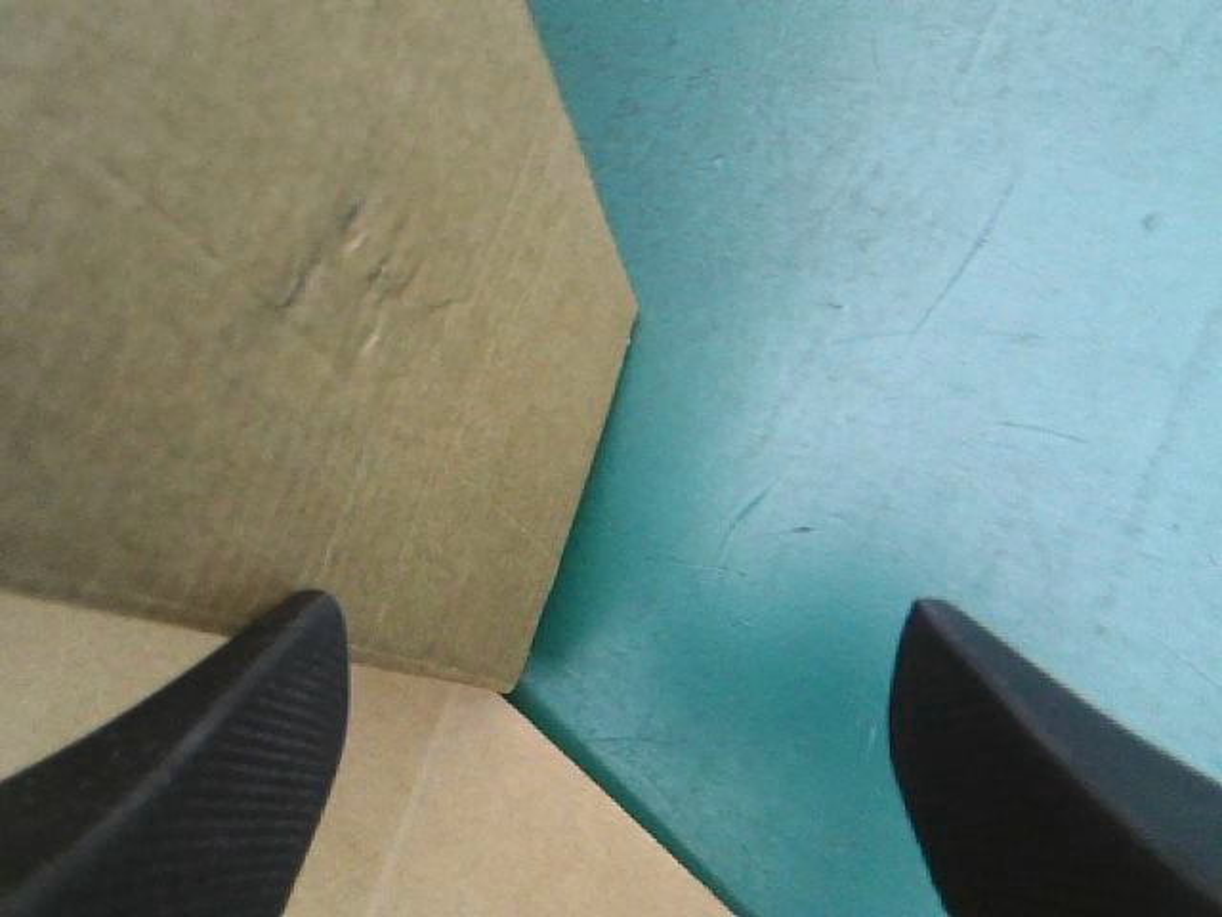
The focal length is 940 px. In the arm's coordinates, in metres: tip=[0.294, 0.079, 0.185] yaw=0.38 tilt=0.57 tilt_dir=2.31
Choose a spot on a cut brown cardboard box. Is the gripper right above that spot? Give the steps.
Cut brown cardboard box: at (316, 300)
Going straight down, the gripper lands at: (711, 620)
Offset right in the picture ≈ -0.031 m
Offset up in the picture ≈ 0.043 m
Picture right, in the arm's axes = (cos(yaw), sin(yaw)) = (cos(0.38), sin(0.38)) = (0.929, 0.371)
Picture up, in the arm's axes = (-sin(yaw), cos(yaw)) = (-0.371, 0.929)
Move = offset right × picture right + offset up × picture up = -0.031 × (0.929, 0.371) + 0.043 × (-0.371, 0.929) = (-0.045, 0.028) m
Goal = tip + move = (0.294, 0.079) + (-0.045, 0.028) = (0.249, 0.107) m
Length of the move = √((-0.045)² + 0.028²) = 0.053 m
Lined up (within 0.02 m)? 0.053 ≥ 0.02, so no
